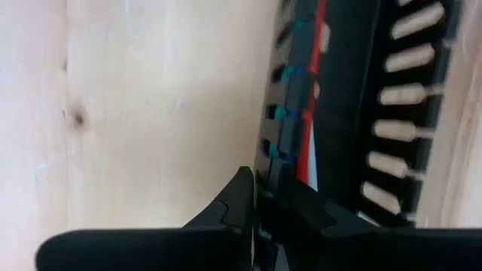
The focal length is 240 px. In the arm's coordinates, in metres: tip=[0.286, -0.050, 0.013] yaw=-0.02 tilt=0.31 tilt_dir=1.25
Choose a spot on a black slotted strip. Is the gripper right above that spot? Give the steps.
Black slotted strip: at (420, 113)
Spot straight below the gripper: (260, 174)
Error right in the image: about 0.069 m
Error up in the image: about 0.030 m
Image right, in the arm's axes = (cos(yaw), sin(yaw)) = (cos(-0.02), sin(-0.02)) = (1.000, -0.020)
Image up, in the arm's axes = (-sin(yaw), cos(yaw)) = (0.020, 1.000)
Move = error right * image right + error up * image up = 0.069 * (1.000, -0.020) + 0.030 * (0.020, 1.000) = (0.070, 0.029) m
New position = tip + move = (0.286, -0.050) + (0.070, 0.029) = (0.356, -0.021) m
Length of the move = sqrt(0.070^2 + 0.029^2) = 0.076 m
Lined up (within 0.02 m)? 0.076 >= 0.02, so no
